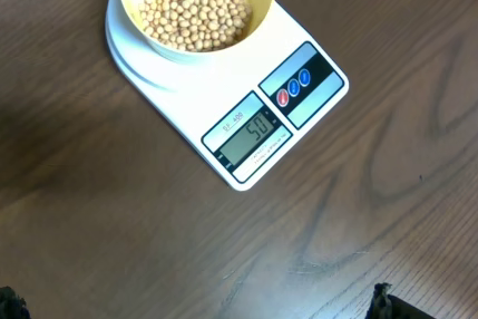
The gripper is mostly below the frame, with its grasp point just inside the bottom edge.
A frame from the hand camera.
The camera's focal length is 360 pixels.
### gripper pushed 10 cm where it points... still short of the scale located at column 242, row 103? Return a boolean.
True

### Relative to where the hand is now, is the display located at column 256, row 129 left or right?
Right.

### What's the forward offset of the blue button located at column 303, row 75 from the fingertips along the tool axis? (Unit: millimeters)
277 mm.

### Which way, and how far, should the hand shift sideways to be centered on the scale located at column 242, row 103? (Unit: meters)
Right: 0.039 m.

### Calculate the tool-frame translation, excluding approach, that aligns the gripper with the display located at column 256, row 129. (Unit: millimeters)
Right: 52 mm, then down: 26 mm.

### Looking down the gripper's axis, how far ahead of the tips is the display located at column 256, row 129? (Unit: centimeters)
24.6 cm.

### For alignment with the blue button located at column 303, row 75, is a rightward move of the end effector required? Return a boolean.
True

